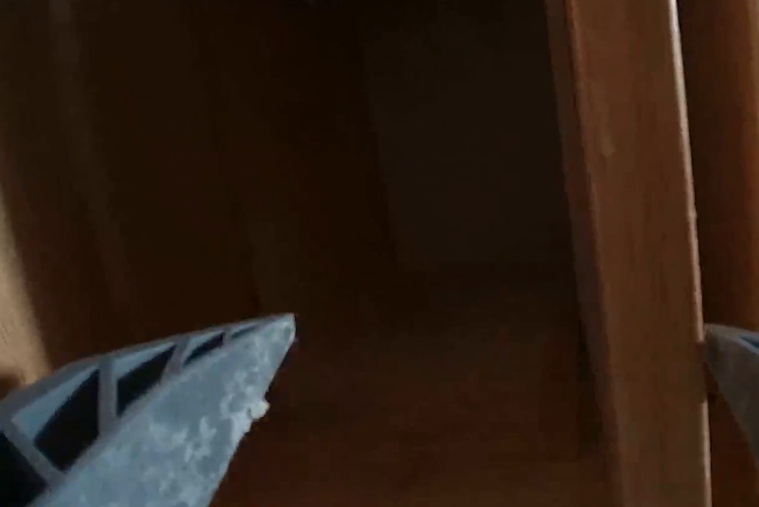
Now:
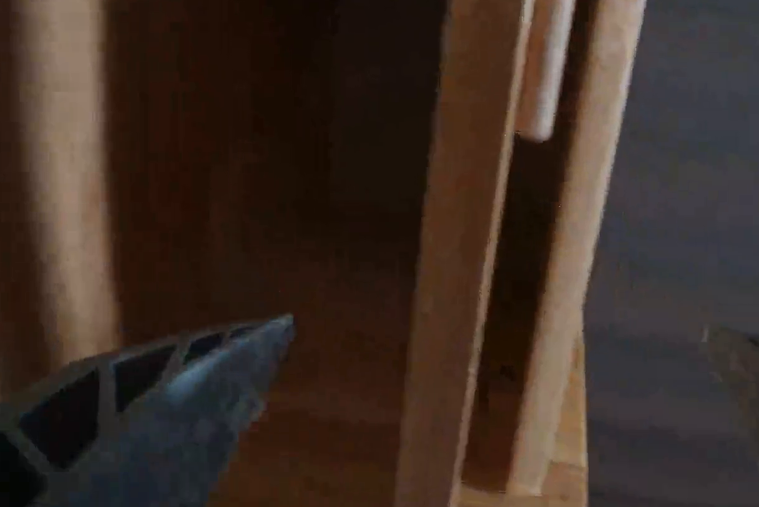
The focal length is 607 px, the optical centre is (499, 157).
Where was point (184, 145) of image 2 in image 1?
[214, 210]
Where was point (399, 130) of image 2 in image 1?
[465, 168]
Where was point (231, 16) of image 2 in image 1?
[241, 52]
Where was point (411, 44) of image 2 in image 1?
[454, 69]
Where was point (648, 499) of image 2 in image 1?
out of view
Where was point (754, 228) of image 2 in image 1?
out of view
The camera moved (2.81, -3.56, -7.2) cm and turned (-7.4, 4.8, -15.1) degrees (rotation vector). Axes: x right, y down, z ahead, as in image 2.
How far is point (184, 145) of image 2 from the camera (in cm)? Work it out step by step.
Match in image 1: (214, 210)
Lens distortion: too large to triangulate
Depth by eye ~ 29.8 cm
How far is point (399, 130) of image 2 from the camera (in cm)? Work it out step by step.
Match in image 1: (465, 168)
Lens distortion: small
Without the rotation = (465, 168) rotated by (7.4, -4.8, 15.1) degrees = (422, 74)
Parallax in y = 74 - 130 = -56 px
Pixels from centre = 74 - 157 = -83 px
Depth = (focal length * move down - pixels from centre * move ahead) / parallax = (607 * (-3.56) - (-83) * (-7.2)) / (-56) = (-2160.92 - 597.6) / (-56) = -2758.52 / (-56) = 49.3 cm
